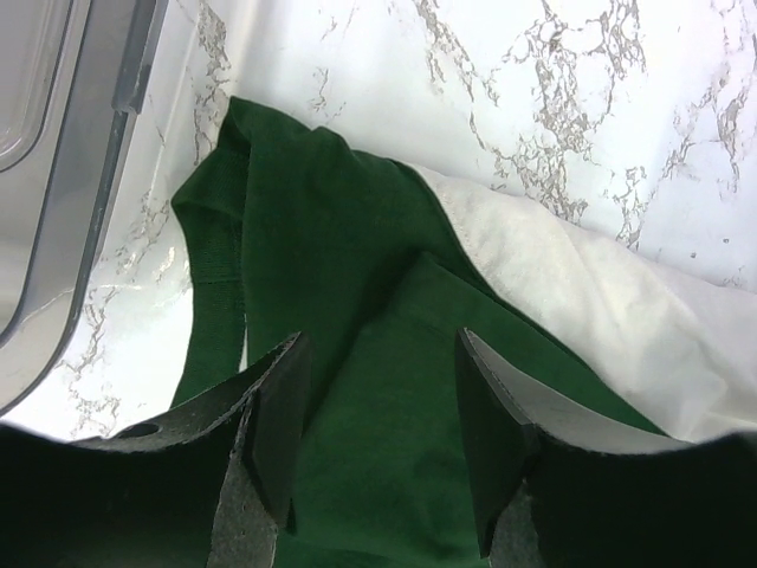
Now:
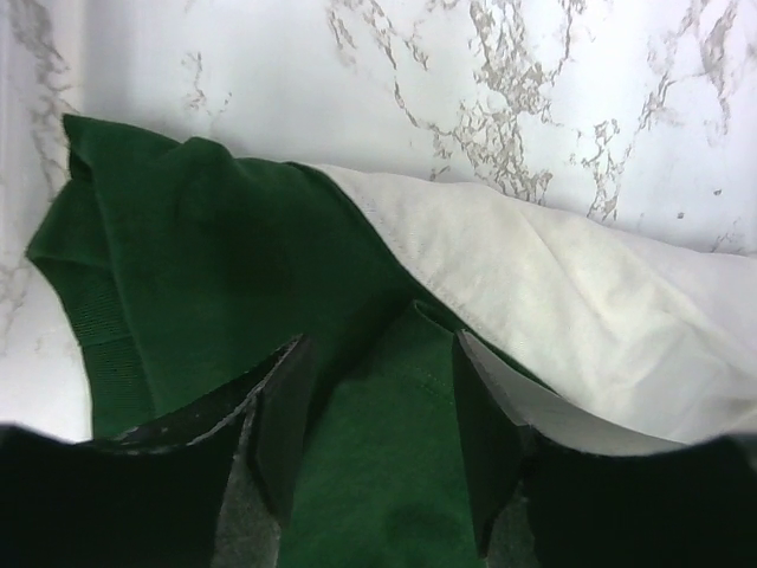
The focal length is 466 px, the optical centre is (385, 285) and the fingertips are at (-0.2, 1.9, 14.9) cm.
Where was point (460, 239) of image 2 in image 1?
[512, 238]
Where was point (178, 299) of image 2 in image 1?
[285, 250]
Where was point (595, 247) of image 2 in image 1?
[620, 264]
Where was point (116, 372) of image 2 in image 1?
[217, 308]
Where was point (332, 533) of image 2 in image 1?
[359, 465]
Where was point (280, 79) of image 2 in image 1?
[385, 97]
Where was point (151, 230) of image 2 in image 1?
[281, 189]
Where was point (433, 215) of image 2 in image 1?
[493, 215]
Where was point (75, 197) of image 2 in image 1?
[220, 161]
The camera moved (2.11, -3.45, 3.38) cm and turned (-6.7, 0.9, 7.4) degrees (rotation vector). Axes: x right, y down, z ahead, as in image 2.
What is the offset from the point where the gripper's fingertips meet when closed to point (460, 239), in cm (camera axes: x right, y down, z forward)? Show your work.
Match in image 1: (512, 238)
Lens distortion: small
Corrected for the turn = (512, 238) rotated by (6.7, -0.9, -7.4) degrees = (496, 167)
Disparity in y = 167 - 239 = -72 px
Pixels from centre = 167 - 285 = -118 px
Depth = (focal length * move down - pixels from centre * move ahead) / disparity = (466 * (-3.45) - (-118) * 3.38) / (-72) = (-1607.7 - (-398.84)) / (-72) = -1208.86 / (-72) = 16.8 cm
Right of the camera = (x - centre x) * depth / focal length = (460 - 385) * 16.8 / 466 = 2.7 cm
Down from the camera = (y - centre y) * depth / focal length = (239 - 285) * 16.8 / 466 = -1.7 cm
From the fingertips = (right, down, depth) - fingertips = (2.7, -1.7, 16.8) - (-0.2, 1.9, 14.9) = (2.9, -3.6, 1.9) cm
Between the fingers? no
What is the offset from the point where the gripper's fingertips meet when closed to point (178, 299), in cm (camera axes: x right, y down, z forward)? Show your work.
Match in image 1: (285, 250)
Lens distortion: small
Corrected for the turn = (285, 250) rotated by (6.7, -0.9, -7.4) degrees = (269, 208)
Disparity in x = 269 - 178 = 91 px
Pixels from centre = 269 - 385 = -116 px
Depth = (focal length * move right - pixels from centre * move ahead) / disparity = (466 * 2.11 - (-116) * 3.38) / 91 = (983.26 - (-392.08)) / 91 = 1375.34 / 91 = 15.1 cm
Right of the camera = (x - centre x) * depth / focal length = (178 - 385) * 15.1 / 466 = -6.7 cm
Down from the camera = (y - centre y) * depth / focal length = (299 - 285) * 15.1 / 466 = 0.5 cm
From the fingertips = (right, down, depth) - fingertips = (-6.7, 0.5, 15.1) - (-0.2, 1.9, 14.9) = (-6.5, -1.4, 0.2) cm
Between the fingers? no
